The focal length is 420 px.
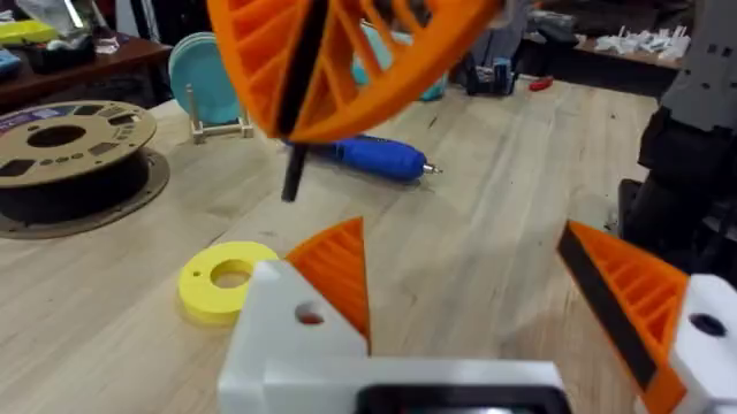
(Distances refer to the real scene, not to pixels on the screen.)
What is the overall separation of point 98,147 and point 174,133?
0.611 ft

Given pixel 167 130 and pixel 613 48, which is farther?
pixel 613 48

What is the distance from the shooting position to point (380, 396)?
0.340 feet

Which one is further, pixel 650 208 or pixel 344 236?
pixel 650 208

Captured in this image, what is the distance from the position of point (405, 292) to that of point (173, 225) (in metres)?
0.256

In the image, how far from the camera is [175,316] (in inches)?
13.79

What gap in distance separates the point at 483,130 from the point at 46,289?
0.586 metres

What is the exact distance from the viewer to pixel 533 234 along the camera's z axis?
1.499ft

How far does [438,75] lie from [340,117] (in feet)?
0.084

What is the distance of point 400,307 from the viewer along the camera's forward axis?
0.368 meters

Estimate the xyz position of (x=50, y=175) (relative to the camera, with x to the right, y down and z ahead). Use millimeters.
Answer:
(-298, -34, 396)

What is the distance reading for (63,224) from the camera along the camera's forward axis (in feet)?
1.426

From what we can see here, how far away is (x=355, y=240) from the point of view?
174 mm

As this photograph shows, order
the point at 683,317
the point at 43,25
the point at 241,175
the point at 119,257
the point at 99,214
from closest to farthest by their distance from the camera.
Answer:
the point at 683,317 → the point at 119,257 → the point at 99,214 → the point at 241,175 → the point at 43,25

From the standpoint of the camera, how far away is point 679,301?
0.162 metres

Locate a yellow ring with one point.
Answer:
(226,276)

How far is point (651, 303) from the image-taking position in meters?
0.179

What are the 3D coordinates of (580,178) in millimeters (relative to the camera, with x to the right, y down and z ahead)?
(286, -43, 556)
